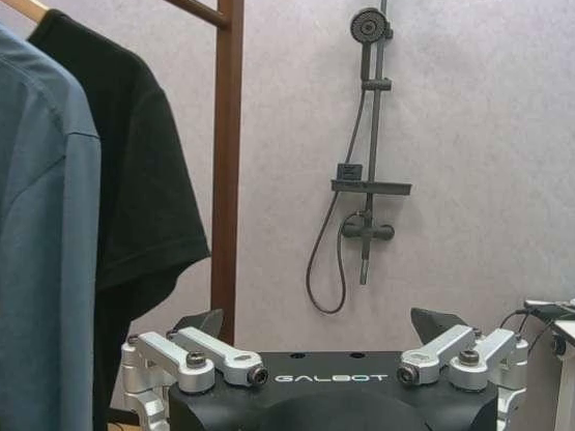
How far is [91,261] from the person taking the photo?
1.092 ft

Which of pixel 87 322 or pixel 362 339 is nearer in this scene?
pixel 87 322

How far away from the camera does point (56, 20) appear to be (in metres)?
0.39

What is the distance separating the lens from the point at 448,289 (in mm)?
1501

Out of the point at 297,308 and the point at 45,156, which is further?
the point at 297,308

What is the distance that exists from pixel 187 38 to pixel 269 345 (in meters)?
1.28

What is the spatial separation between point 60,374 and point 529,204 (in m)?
1.53

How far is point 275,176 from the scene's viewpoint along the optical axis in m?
1.61

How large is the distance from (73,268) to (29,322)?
0.168ft

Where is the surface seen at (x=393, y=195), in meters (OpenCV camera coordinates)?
(0.395, -0.074, 1.516)

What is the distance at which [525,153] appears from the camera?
1.42 metres

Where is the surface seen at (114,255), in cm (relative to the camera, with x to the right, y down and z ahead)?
(-15.0, 3.5, 35.8)

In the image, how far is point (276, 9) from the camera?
1.57 metres

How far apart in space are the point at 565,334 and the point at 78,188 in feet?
4.18

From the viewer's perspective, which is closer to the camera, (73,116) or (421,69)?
(73,116)

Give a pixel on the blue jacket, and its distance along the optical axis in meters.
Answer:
(26, 250), 0.314 meters

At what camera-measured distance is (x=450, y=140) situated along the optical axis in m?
1.47

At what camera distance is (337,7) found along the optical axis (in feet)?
4.98

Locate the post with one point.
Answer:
[225, 167]
